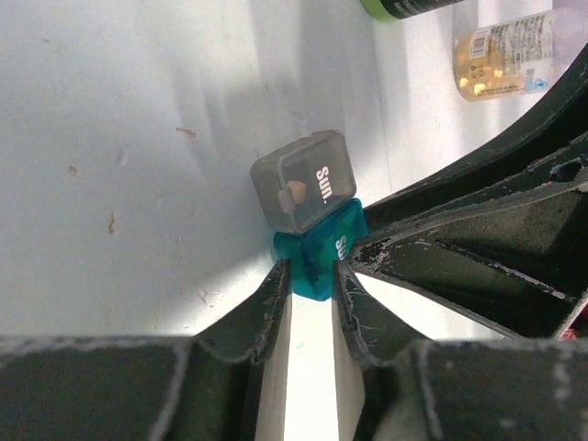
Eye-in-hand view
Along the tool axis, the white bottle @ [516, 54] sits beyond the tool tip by 16.5 cm.
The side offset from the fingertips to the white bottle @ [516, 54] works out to 13.1 cm to the right.
